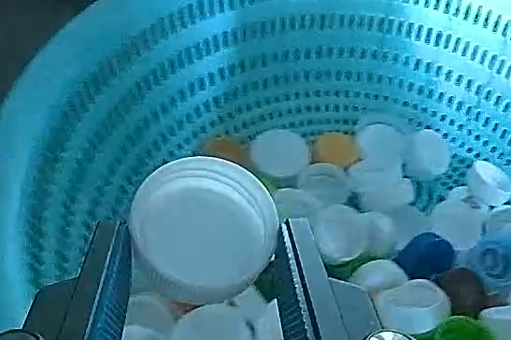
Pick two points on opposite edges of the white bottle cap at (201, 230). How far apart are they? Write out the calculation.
Real span ≈ 3.1 cm
Opposite edges: (180, 301), (223, 160)
Span in pixels = √((223 − 180)² + (301 − 160)²) = 147 px
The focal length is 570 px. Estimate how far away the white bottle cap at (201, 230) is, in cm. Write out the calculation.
Distance = focal length × real span ÷ span in pixels = 570 × 3.1 ÷ 147 = 12.0 cm
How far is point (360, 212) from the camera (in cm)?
31.6
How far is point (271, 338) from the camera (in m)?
0.222
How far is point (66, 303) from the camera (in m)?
0.091
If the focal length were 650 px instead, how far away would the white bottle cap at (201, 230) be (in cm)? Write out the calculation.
Distance = focal length × real span ÷ span in pixels = 650 × 3.1 ÷ 147 = 13.7 cm
